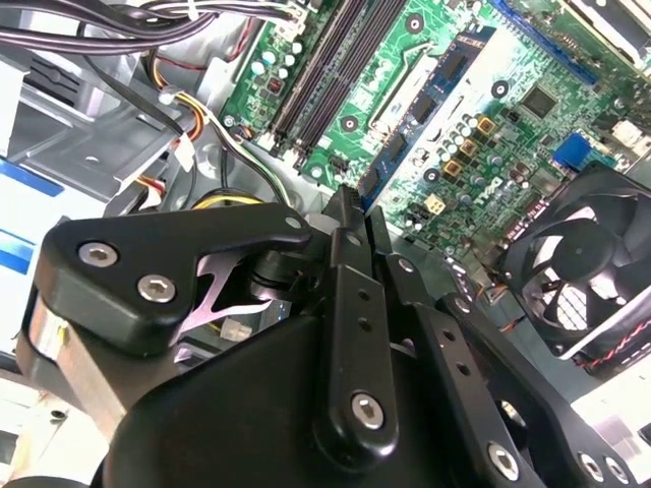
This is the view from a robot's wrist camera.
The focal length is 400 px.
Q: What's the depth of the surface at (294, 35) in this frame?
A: 9.3 inches
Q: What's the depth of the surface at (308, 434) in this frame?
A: 2.5 inches
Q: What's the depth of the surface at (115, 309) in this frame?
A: 2.6 inches
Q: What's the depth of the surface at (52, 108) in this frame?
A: 7.3 inches
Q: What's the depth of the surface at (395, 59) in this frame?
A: 10.4 inches
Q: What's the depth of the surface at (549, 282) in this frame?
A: 9.6 inches
